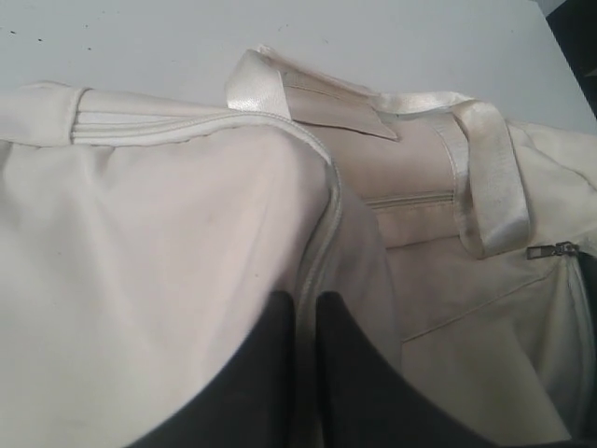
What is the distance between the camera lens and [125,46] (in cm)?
33.0

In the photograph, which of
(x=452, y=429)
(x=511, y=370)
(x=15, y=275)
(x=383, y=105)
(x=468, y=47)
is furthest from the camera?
(x=468, y=47)

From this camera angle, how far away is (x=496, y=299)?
0.355m

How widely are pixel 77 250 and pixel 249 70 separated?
5.38 inches

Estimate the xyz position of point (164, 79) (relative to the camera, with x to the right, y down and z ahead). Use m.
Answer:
(-0.094, -0.089, 0.332)

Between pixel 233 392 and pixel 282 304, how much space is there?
0.111 feet

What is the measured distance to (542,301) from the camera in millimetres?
346

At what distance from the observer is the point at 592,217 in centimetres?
34.4

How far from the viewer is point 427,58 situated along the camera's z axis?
0.519m

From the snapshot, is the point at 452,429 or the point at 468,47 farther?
the point at 468,47

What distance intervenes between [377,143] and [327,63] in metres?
0.124

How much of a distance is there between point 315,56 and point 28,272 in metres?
0.300

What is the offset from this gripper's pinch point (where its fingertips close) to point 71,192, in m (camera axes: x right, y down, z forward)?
(-0.118, -0.037, 0.120)

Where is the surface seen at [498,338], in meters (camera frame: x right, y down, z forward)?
(0.146, 0.097, 0.333)

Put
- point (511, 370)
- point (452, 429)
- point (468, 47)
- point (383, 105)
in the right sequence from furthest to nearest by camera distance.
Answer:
point (468, 47) → point (383, 105) → point (511, 370) → point (452, 429)

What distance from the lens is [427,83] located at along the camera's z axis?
1.619 feet

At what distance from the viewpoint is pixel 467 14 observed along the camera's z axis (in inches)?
24.50

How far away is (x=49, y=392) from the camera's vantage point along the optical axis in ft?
0.691

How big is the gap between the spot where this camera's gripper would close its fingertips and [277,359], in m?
0.037

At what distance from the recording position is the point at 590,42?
2.309ft

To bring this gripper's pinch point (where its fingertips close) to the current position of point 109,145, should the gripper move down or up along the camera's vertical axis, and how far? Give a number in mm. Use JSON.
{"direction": "up", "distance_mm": 63}

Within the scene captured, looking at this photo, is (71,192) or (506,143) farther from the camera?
(506,143)

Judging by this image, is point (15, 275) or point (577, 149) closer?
point (15, 275)

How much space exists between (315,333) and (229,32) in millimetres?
343

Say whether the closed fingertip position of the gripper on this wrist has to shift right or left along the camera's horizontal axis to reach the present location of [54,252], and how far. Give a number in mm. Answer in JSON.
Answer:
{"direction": "left", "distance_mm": 123}

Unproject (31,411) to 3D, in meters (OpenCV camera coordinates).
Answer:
(-0.118, 0.093, 0.207)

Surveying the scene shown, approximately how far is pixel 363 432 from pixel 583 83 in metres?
0.798
